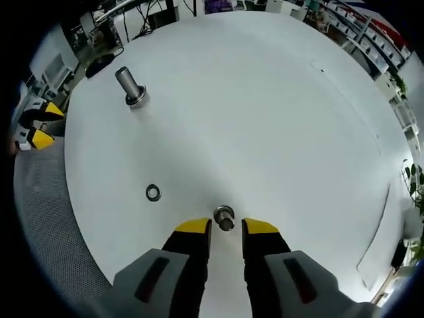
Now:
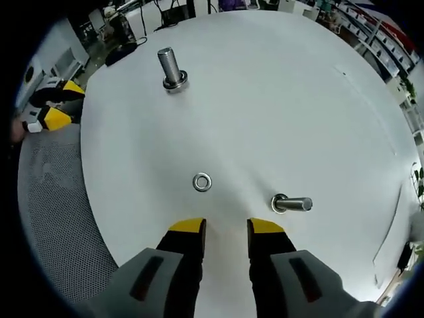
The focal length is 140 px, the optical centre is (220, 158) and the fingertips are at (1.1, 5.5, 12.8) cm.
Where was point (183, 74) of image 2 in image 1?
[142, 89]
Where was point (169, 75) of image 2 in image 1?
[129, 92]
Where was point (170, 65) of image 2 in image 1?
[128, 83]
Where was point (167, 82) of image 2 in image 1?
[129, 97]
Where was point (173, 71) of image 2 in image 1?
[132, 88]
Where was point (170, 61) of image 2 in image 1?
[127, 79]
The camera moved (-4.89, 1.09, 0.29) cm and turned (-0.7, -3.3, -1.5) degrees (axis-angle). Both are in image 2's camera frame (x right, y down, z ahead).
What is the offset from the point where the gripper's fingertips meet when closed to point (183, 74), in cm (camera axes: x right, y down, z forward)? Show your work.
In image 1: (142, 89)
Lens distortion: too large to triangulate
Depth ≈ 16.7 cm
Right of the camera ≈ -5.2 cm
Down from the camera ≈ -11.8 cm
Offset = (right, down, depth) - fingertips = (-5.2, -11.8, 16.7) - (1.1, 5.5, 12.8) = (-6.3, -17.3, 3.9) cm
Between the fingers? no
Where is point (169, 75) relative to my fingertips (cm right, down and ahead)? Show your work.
In image 1: (129, 92)
Lens distortion: too large to triangulate
Depth ≈ 15.4 cm
Right of the camera ≈ -6.7 cm
Down from the camera ≈ -11.0 cm
Offset = (right, down, depth) - fingertips = (-6.7, -11.0, 15.4) - (1.1, 5.5, 12.8) = (-7.8, -16.5, 2.6) cm
Between the fingers? no
